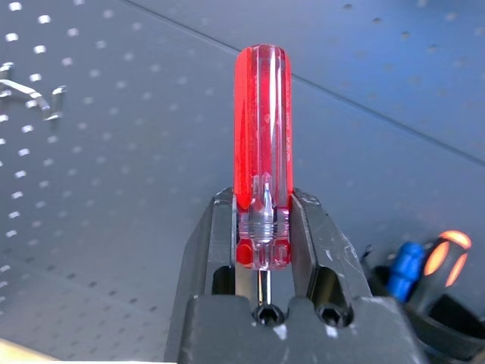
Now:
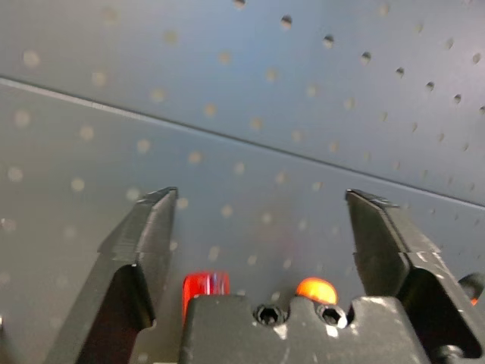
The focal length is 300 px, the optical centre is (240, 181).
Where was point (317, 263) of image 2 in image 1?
[464, 231]
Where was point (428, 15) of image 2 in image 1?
out of view
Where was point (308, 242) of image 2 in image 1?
[462, 214]
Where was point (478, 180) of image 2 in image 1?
out of view
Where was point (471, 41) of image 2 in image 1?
out of view
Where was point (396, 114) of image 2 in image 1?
out of view
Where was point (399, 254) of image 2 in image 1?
on the gripper
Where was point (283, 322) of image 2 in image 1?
on the gripper
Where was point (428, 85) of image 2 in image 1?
out of view
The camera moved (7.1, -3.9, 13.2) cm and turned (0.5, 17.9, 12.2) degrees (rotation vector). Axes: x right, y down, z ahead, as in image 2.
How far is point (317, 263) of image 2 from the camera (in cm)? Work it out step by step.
In image 1: (464, 231)
Lens distortion: small
Corrected for the turn = (464, 231) rotated by (-0.5, -17.9, -12.2) degrees = (348, 194)
Parallax in y = 194 - 263 = -69 px
Pixels from centre = 194 - 181 = 13 px
Depth = (focal length * move down - pixels from centre * move ahead) / parallax = (300 * (-3.9) - 13 * 13.2) / (-69) = (-1170 - 171.6) / (-69) = -1341.6 / (-69) = 19.4 cm
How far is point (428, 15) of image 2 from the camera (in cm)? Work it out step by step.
In image 1: out of view, so can't triangulate
Estimated depth: about 16.4 cm
